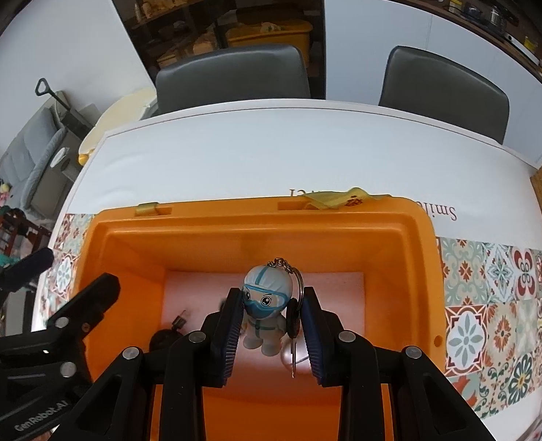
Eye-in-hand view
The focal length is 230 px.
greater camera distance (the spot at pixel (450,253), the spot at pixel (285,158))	The spot at pixel (285,158).
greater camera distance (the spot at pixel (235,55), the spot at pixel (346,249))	The spot at pixel (235,55).
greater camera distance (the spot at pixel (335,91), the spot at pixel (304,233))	The spot at pixel (335,91).
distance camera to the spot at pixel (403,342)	4.7 in.
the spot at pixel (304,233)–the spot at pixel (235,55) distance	18.1 in.
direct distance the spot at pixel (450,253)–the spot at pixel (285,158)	11.7 in.
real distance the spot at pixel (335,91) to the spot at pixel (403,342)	36.7 in.
